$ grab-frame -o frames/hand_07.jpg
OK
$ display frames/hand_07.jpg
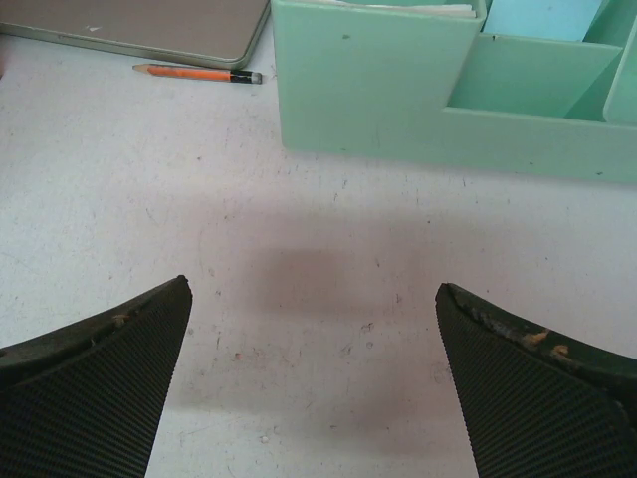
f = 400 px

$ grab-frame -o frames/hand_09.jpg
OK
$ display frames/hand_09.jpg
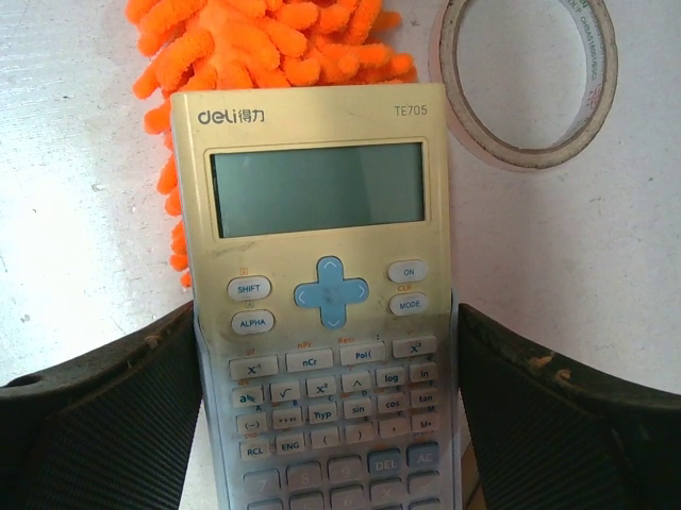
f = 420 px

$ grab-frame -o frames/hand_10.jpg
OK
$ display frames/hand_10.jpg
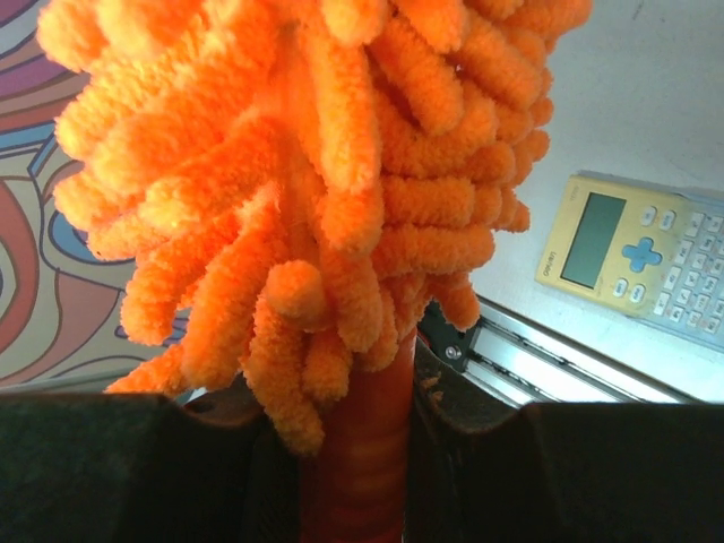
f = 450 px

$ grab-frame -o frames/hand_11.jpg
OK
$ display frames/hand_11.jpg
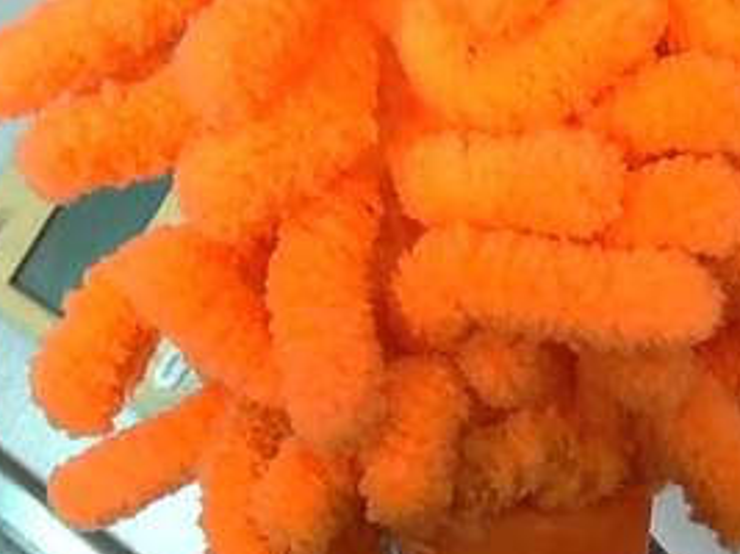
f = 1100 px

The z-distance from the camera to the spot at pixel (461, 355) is 3 inches.
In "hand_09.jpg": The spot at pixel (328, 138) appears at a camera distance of 4 inches.
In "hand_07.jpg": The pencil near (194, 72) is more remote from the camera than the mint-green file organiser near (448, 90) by 3 inches.
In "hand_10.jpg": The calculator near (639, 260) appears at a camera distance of 11 inches.
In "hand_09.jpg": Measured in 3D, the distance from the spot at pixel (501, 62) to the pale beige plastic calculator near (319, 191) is 5 inches.
